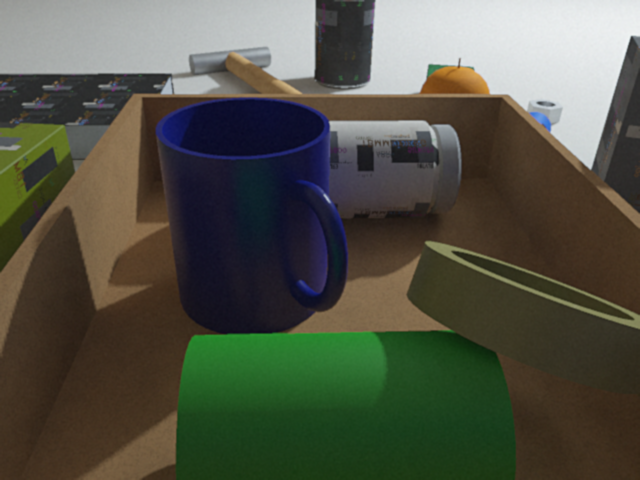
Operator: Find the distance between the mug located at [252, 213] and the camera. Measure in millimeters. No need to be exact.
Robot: Depth: 271mm.
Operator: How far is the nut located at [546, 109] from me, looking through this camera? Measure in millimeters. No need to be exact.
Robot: 609mm, roughly.
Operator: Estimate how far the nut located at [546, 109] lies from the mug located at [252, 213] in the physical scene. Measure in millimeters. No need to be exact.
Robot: Roughly 456mm in a straight line.
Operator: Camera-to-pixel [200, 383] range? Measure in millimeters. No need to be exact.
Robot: Its depth is about 189mm.
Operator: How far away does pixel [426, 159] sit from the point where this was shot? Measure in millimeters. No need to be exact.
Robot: 383mm from the camera.
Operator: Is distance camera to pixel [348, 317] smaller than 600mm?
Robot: yes
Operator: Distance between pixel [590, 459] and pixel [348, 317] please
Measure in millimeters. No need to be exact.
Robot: ~139mm
